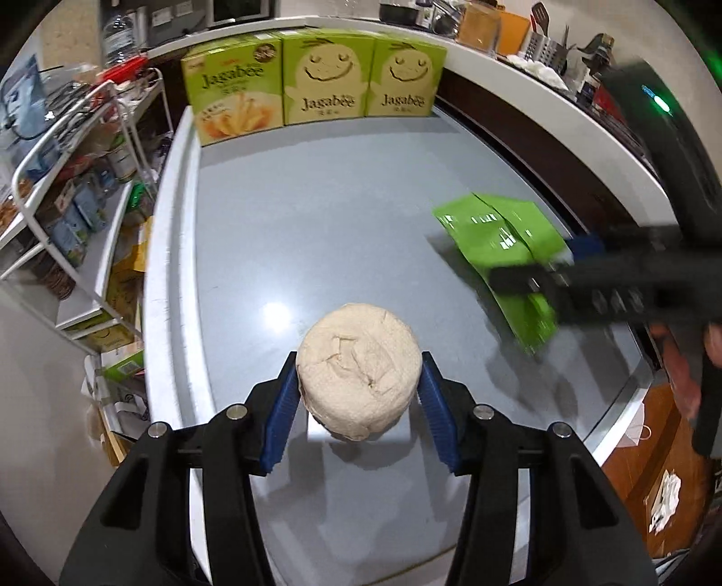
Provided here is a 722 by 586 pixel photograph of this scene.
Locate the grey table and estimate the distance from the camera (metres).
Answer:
(316, 226), 0.195 metres

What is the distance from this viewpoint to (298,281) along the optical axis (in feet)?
0.56

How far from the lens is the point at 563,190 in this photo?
218 millimetres

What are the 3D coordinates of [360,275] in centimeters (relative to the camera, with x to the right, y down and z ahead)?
(0.1, -1.2, 17.6)

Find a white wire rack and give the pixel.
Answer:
(68, 180)

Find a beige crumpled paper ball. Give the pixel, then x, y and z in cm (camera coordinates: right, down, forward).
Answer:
(359, 377), at (0.0, 3.0, 9.9)

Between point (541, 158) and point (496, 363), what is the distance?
0.777 feet

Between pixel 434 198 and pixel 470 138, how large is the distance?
17.3cm

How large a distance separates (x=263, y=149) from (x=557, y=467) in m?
0.32

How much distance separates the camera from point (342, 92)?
260mm

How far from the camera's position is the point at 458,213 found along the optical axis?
17.1 cm

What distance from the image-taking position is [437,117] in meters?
0.33

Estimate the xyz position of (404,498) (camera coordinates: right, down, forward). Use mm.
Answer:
(23, 102, 110)

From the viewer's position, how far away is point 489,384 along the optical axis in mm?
145

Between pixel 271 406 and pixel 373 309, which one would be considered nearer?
pixel 271 406

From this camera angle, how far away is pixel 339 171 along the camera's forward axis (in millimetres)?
233

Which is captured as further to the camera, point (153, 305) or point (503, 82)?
point (503, 82)

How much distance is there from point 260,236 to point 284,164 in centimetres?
9.5

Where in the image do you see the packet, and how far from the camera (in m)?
(501,244), 0.157 m

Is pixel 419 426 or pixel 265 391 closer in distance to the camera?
pixel 265 391

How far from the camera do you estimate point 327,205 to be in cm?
20.8
